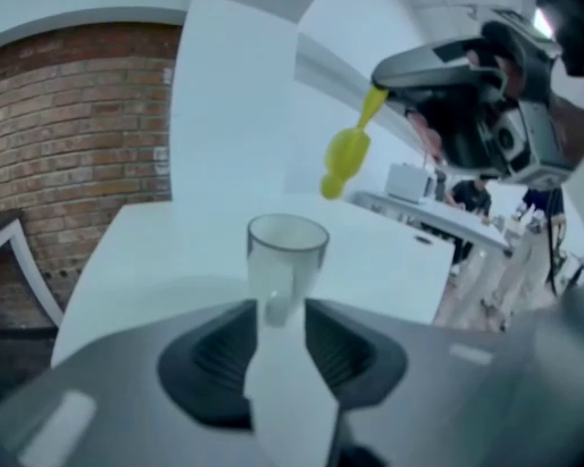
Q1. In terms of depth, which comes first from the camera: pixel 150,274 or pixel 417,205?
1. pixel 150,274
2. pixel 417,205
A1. 1

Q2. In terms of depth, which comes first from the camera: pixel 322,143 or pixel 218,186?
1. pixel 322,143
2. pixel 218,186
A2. 2

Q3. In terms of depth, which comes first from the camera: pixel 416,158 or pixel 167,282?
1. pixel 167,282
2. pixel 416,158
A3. 1

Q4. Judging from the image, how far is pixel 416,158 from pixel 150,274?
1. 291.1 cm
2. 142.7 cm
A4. 1

